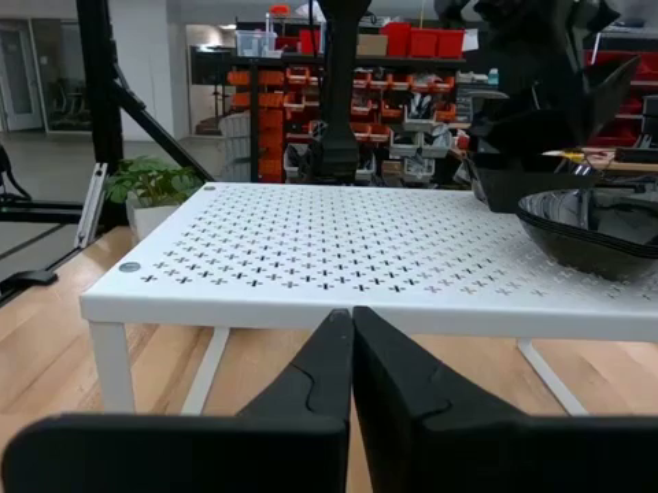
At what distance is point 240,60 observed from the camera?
2663 millimetres

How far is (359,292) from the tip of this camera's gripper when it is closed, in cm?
9.2

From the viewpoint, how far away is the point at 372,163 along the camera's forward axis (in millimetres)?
2804

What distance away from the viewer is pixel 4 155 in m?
0.770

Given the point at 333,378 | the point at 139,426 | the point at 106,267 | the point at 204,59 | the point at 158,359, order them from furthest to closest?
the point at 204,59 → the point at 106,267 → the point at 158,359 → the point at 333,378 → the point at 139,426

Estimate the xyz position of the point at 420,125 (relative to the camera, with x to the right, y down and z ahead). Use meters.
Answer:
(0.534, -0.717, 2.671)

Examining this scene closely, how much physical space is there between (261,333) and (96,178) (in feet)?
1.447

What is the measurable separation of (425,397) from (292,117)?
2.623 meters

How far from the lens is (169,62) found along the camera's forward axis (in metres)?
4.128

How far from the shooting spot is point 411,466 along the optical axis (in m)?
0.062

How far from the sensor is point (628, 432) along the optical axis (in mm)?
35

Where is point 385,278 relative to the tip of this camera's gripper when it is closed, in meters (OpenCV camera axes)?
(0.022, -0.004, 0.106)

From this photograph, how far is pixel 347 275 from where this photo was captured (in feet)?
0.712

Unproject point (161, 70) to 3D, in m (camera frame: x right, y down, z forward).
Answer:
(-1.605, -1.679, 4.156)

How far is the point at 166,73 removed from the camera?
13.649ft

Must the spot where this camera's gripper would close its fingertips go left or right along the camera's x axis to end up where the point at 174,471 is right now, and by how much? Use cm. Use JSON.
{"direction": "left", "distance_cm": 1.7}

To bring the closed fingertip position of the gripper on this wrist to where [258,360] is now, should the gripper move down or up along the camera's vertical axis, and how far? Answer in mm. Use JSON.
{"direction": "down", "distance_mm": 87}

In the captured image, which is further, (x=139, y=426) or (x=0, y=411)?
(x=0, y=411)

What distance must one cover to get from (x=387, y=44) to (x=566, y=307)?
241.4 cm

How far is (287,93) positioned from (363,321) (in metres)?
2.622

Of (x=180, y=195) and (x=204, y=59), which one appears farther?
(x=204, y=59)

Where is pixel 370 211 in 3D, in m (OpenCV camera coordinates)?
(0.030, -0.025, 0.329)

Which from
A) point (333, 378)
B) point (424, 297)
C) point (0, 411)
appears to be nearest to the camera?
point (333, 378)

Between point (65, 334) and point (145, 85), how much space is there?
4411mm

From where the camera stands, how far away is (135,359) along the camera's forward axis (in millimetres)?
400

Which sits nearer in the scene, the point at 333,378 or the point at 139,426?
the point at 139,426

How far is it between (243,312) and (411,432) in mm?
135
